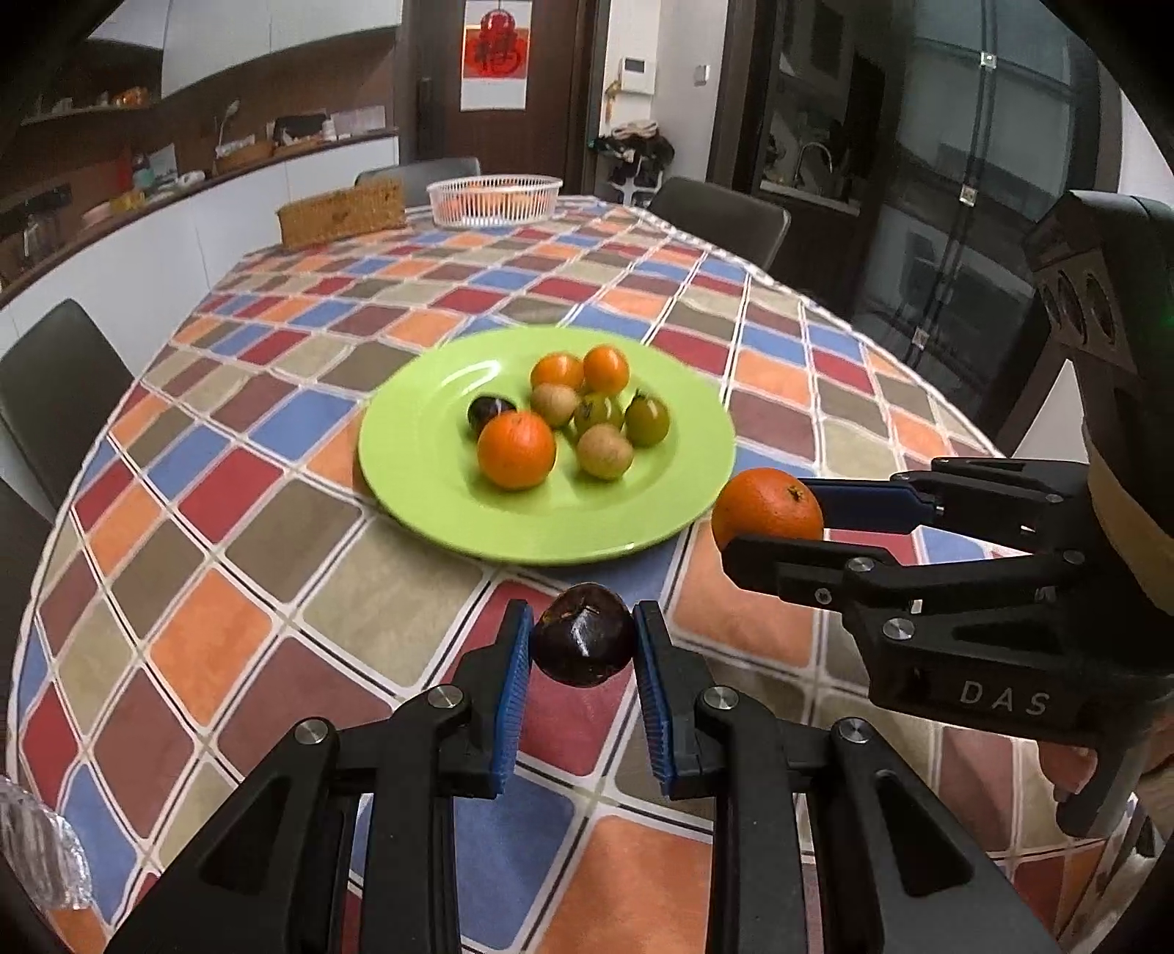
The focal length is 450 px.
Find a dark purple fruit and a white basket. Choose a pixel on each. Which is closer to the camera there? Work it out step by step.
Dark purple fruit: at (585, 637), depth ≈ 10.5 cm
White basket: at (475, 200), depth ≈ 64.5 cm
Depths: 10.5 < 64.5
Closer to the camera: dark purple fruit
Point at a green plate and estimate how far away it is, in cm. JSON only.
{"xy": [417, 448], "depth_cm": 23.8}
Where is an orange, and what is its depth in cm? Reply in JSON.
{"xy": [764, 501], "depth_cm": 13.7}
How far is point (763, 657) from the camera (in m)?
0.177
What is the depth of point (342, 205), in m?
0.620
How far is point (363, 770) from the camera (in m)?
0.060
